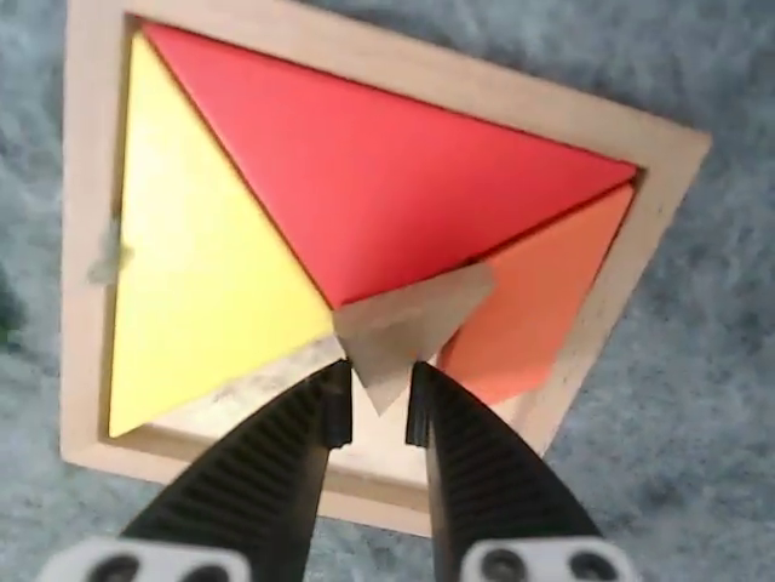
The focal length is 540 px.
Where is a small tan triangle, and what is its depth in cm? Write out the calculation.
Pixel: (412, 318)
Edges: (352, 365), (492, 289)
Size in pixels = √((492 − 352)² + (365 − 289)²) = 159 px
Actual size ≈ 3.4 cm
Depth = focal length × actual size / size in pixels = 540 × 3.4 / 159 = 11.5 cm
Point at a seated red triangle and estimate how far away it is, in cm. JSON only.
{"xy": [362, 170], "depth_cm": 10.8}
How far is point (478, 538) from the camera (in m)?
0.08
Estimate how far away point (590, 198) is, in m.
0.11
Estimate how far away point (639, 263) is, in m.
0.12
